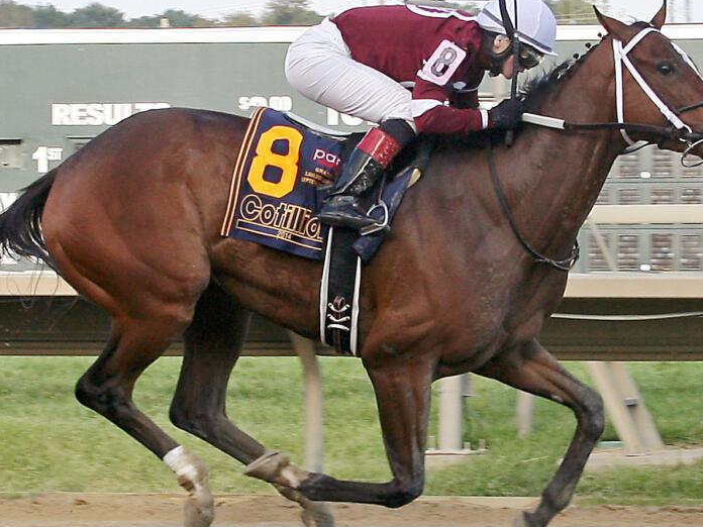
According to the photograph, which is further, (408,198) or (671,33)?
(671,33)

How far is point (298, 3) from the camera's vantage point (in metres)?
32.1

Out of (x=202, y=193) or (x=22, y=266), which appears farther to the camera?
(x=22, y=266)

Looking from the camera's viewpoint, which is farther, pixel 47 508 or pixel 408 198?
pixel 47 508

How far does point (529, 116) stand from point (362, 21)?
2.95 feet

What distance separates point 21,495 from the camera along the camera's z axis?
1282 cm

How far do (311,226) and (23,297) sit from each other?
3.15 metres

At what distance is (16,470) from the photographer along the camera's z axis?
564 inches

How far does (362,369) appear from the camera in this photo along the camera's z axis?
20.0 meters

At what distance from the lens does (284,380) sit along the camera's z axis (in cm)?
1938

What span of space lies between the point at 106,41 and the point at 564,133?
12340mm

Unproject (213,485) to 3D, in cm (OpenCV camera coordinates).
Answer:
(-65, 104, 1389)

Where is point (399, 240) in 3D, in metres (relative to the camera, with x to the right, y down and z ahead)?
(0.16, -0.07, 9.74)

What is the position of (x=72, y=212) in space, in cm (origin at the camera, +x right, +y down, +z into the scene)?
(-98, -18, 1035)

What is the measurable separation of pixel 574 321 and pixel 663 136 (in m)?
3.41

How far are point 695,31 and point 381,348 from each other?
41.2 feet

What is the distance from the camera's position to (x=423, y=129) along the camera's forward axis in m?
9.84

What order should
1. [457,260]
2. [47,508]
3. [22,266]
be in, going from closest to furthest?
[457,260]
[47,508]
[22,266]

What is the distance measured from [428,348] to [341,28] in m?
1.55

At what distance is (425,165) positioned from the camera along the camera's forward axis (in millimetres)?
9996

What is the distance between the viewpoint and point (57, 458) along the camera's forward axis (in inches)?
575

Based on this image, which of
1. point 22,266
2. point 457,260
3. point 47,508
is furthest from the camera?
point 22,266

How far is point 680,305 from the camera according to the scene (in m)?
12.7
